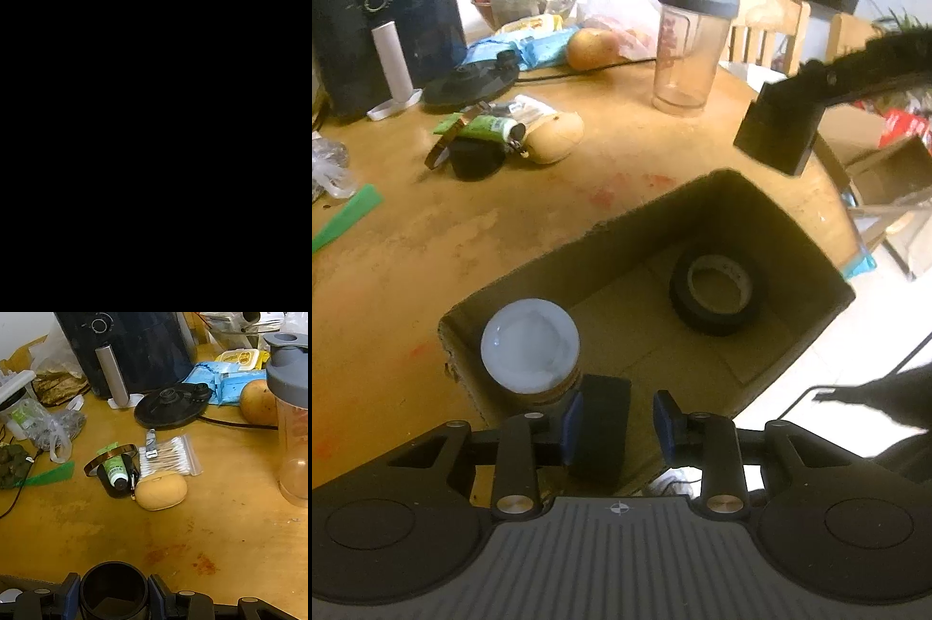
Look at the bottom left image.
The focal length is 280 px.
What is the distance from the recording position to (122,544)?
37.3cm

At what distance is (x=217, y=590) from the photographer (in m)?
0.29

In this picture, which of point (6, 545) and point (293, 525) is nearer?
point (293, 525)

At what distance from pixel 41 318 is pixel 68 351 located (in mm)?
332

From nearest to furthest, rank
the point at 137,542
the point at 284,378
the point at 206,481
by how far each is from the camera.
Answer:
the point at 284,378 → the point at 137,542 → the point at 206,481

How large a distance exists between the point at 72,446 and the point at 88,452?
0.06 meters

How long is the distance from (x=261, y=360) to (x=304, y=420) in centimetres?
34.1

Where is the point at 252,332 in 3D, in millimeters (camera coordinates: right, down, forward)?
(207, -279, 530)

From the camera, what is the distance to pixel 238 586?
0.28 metres

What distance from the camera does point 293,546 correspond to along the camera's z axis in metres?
0.30

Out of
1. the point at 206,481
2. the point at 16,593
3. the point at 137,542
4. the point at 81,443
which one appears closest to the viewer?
the point at 16,593

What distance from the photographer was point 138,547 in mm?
363

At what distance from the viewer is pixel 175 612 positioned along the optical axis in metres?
0.10

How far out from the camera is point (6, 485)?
1.784ft

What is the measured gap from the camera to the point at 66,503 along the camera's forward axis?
46.7 centimetres

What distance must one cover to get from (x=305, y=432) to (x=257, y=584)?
0.17 metres

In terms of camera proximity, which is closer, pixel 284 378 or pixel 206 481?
pixel 284 378

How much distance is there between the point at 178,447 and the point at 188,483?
6.1cm

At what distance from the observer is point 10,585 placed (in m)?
0.30

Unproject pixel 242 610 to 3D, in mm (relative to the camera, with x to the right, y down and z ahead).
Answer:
(29, 44, 80)

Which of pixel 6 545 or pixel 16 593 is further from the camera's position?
pixel 6 545

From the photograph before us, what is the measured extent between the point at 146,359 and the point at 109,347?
0.299ft

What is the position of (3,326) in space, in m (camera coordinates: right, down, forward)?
(-0.558, -0.581, 0.940)
